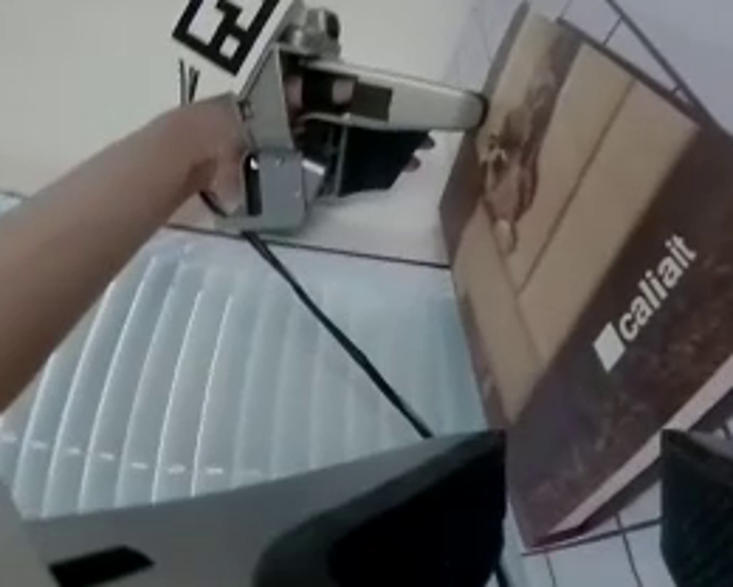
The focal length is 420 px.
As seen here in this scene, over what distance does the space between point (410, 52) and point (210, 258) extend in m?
0.34

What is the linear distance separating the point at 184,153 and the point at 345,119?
0.10m

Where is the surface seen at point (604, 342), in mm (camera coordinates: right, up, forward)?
(83, -20, 138)

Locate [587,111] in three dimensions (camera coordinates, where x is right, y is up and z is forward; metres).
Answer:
(0.087, 0.077, 0.152)

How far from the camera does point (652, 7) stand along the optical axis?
134 millimetres

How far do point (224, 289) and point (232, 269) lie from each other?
0.058 feet

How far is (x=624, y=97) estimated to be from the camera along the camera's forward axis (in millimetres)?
130

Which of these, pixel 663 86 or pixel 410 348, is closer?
pixel 663 86

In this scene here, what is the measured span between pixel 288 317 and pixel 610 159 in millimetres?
270

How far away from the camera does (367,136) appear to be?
0.28 meters

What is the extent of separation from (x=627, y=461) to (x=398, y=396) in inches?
8.00

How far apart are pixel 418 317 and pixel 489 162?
0.15m

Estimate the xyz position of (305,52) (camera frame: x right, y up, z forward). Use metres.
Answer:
(-0.043, 0.130, 0.233)

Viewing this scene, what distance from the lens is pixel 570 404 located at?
0.516ft

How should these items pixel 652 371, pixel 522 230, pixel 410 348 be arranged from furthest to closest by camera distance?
1. pixel 410 348
2. pixel 522 230
3. pixel 652 371

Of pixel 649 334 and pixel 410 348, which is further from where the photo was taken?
pixel 410 348

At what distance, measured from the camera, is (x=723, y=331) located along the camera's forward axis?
8.8 centimetres

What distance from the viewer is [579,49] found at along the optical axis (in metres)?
0.16

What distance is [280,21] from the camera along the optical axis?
219mm

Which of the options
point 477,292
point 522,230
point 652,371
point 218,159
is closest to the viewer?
point 652,371

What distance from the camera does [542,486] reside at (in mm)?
174

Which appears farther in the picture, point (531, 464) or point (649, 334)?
point (531, 464)

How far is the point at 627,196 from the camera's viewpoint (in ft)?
0.42
